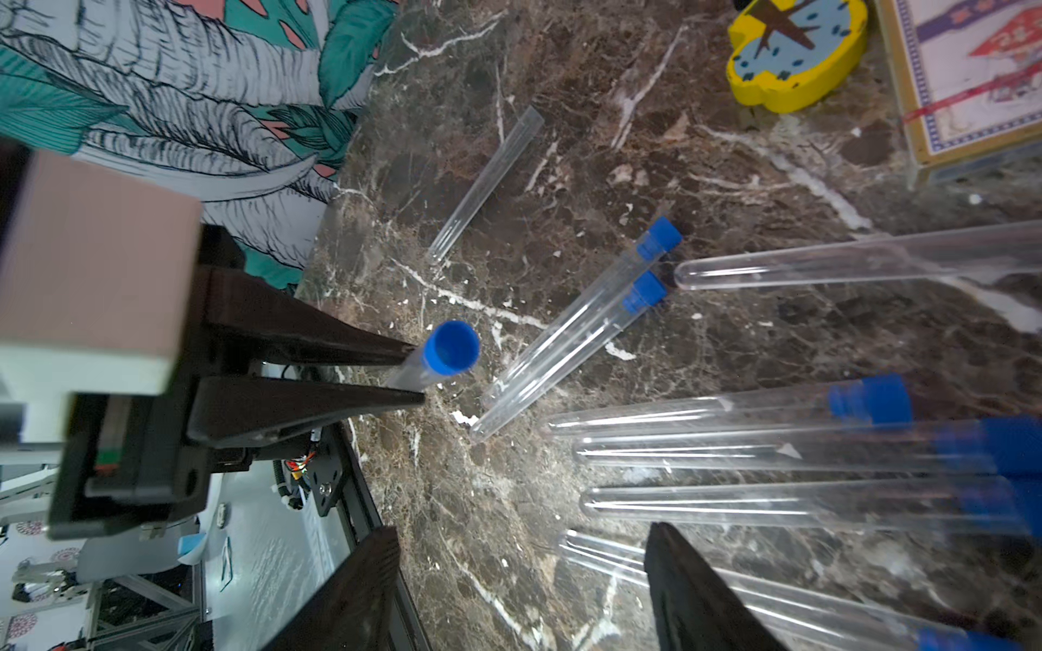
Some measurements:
**How wide do my fingers need to spread to hold the blue stopper at column 453, row 346?**
1.5 centimetres.

**Which object, the yellow tree block or the blue stopper at column 453, row 346, has more distance to the camera?**
The yellow tree block.

